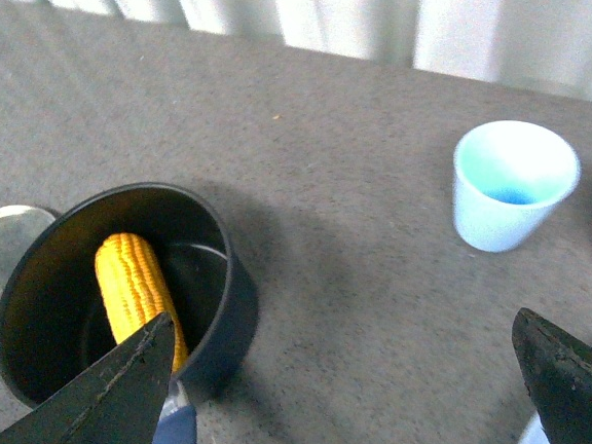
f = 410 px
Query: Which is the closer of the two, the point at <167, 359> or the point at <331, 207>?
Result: point at <167, 359>
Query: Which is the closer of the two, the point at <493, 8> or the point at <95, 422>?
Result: point at <95, 422>
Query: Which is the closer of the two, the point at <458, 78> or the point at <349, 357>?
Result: point at <349, 357>
